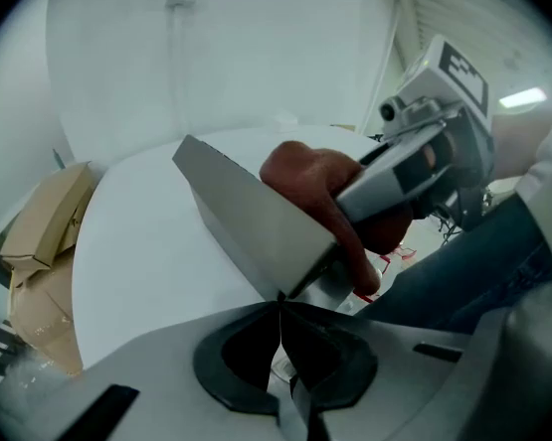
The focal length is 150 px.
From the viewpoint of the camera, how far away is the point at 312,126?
70.0cm

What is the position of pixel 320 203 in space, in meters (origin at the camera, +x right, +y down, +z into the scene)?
(0.028, -0.011, 0.090)

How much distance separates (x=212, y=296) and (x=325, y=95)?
116.4cm

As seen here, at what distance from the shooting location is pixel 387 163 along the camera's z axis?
0.262 feet

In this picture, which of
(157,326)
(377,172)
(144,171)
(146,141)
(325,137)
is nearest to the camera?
(377,172)

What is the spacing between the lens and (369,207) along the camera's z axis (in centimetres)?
9.0

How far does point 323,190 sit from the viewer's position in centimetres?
9.2

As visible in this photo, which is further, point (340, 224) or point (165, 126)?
point (165, 126)

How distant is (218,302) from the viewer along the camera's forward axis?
139 millimetres

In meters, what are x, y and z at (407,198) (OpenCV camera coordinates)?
(0.085, -0.016, 0.079)

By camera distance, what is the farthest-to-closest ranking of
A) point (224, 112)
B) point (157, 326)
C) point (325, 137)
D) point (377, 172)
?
1. point (325, 137)
2. point (224, 112)
3. point (157, 326)
4. point (377, 172)

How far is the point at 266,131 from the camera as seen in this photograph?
1.752ft

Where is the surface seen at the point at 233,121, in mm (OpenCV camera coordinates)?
(-172, -405, 543)

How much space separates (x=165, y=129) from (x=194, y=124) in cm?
10.3

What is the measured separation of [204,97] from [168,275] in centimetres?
57.5

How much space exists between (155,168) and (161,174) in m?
0.045

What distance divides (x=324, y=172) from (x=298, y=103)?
85.2 cm

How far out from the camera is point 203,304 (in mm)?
134

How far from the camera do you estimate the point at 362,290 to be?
9.1cm

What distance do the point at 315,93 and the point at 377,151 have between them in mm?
913

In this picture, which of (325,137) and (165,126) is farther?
(325,137)

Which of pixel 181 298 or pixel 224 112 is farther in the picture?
pixel 224 112

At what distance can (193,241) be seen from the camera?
0.604 ft
